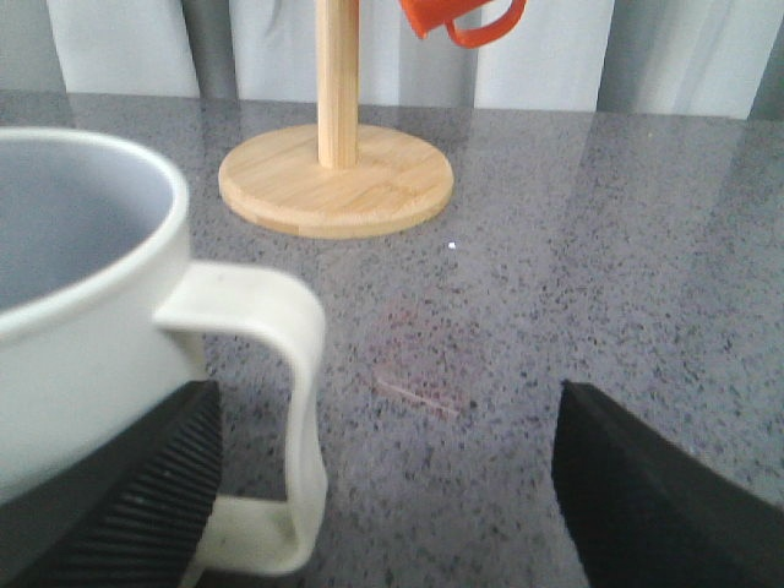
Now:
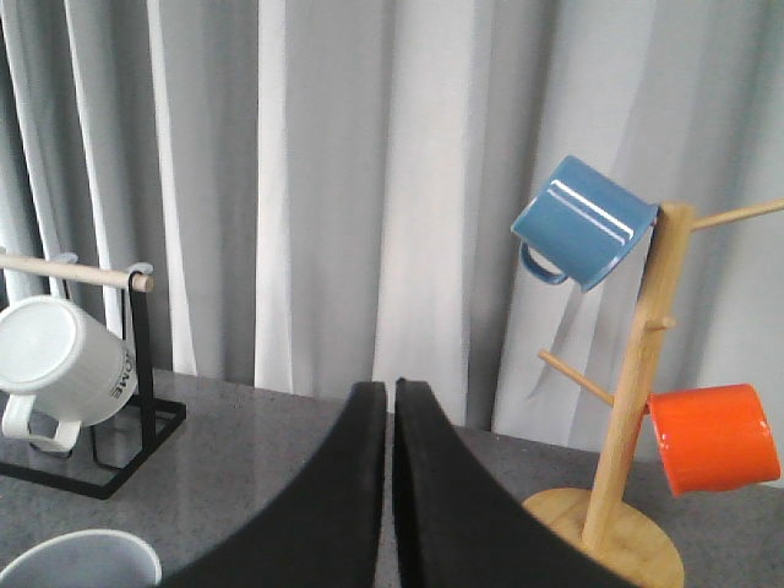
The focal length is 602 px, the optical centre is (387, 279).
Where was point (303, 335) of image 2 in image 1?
out of view
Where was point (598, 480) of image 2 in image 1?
[318, 46]
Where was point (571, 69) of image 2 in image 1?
out of view
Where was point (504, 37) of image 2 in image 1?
out of view
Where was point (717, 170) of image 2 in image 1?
out of view
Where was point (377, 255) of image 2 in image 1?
out of view
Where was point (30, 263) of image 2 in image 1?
out of view
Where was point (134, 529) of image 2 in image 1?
out of view
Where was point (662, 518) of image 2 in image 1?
[439, 145]
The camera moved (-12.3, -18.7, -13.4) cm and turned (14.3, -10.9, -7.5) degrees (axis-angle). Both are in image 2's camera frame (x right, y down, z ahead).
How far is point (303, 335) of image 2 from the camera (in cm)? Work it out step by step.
In image 1: out of view, so can't triangulate
Depth ≈ 65.8 cm
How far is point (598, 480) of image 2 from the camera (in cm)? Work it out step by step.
In image 1: (318, 46)
Lens distortion: small
Corrected for the turn = (318, 46) rotated by (-14.3, 10.9, 7.5) degrees = (454, 207)
Shift in y = 207 - 480 = -273 px
Pixels from centre = 207 - 279 = -72 px
Depth = (focal length × move down - pixels from centre × move ahead) / shift = (602 × (-18.7) - (-72) × (-13.4)) / (-273) = (-11257.4 - 964.8) / (-273) = -12222.2 / (-273) = 44.8 cm
